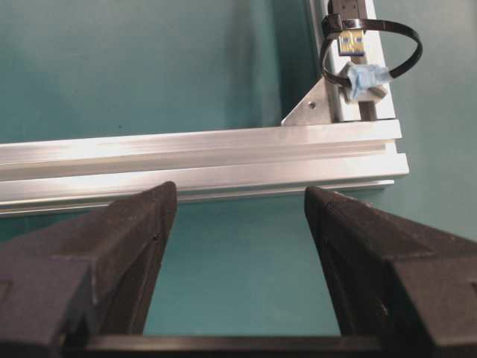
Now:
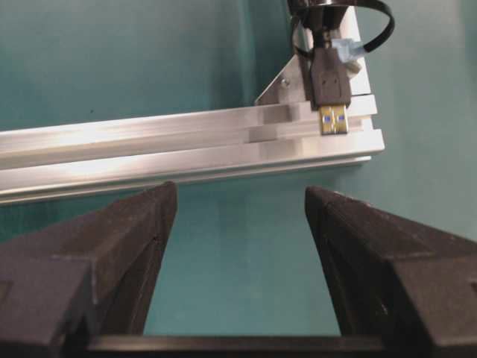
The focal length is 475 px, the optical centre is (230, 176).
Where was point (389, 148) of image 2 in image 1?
[413, 173]
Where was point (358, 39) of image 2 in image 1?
[383, 65]
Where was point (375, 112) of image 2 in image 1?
[399, 136]
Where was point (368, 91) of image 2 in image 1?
[393, 115]
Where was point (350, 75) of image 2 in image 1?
[375, 99]
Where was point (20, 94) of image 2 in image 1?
[42, 107]
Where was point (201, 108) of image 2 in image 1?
[223, 128]
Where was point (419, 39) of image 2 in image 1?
[445, 68]
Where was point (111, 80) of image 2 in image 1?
[133, 98]
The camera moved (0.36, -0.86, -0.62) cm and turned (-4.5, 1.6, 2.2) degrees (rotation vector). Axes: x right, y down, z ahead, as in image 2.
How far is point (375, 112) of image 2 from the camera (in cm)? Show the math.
In image 1: (399, 136)
Lens distortion: small
Corrected for the turn = (399, 136) rotated by (4.5, -1.6, -2.2) degrees = (383, 92)
Disparity in y = 92 - 112 = -20 px
Pixels from centre = 92 - 176 = -84 px
Depth = (focal length * move down - pixels from centre * move ahead) / disparity = (475 * (-0.86) - (-84) * (-0.62)) / (-20) = (-408.5 - 52.08) / (-20) = -460.58 / (-20) = 23.0 cm
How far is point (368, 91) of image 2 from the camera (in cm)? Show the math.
In image 1: (393, 115)
Lens distortion: small
Corrected for the turn = (393, 115) rotated by (4.5, -1.6, -2.2) degrees = (377, 71)
Disparity in y = 71 - 91 = -20 px
Pixels from centre = 71 - 176 = -105 px
Depth = (focal length * move down - pixels from centre * move ahead) / disparity = (475 * (-0.86) - (-105) * (-0.62)) / (-20) = (-408.5 - 65.1) / (-20) = -473.6 / (-20) = 23.7 cm
